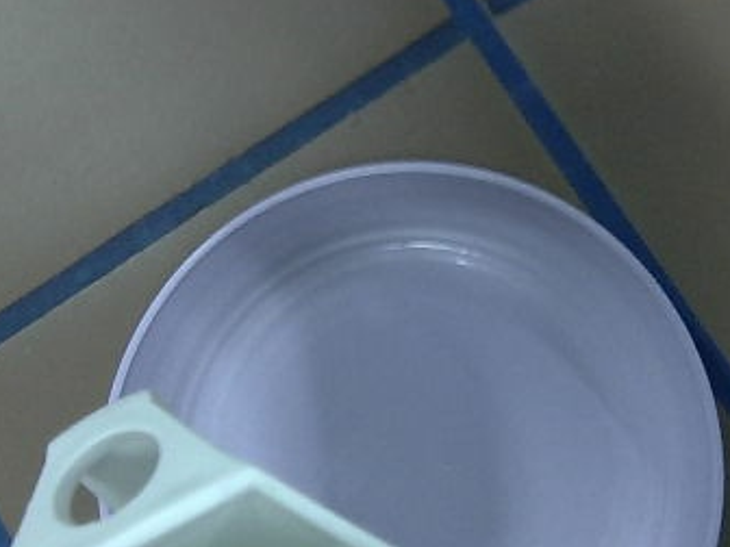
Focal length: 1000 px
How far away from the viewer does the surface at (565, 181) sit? 34.9 centimeters.
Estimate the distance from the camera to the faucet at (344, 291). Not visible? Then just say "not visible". not visible
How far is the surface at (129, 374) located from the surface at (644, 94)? 20.0 centimeters.
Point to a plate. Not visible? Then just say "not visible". (439, 376)
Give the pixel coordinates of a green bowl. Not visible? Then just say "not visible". not visible
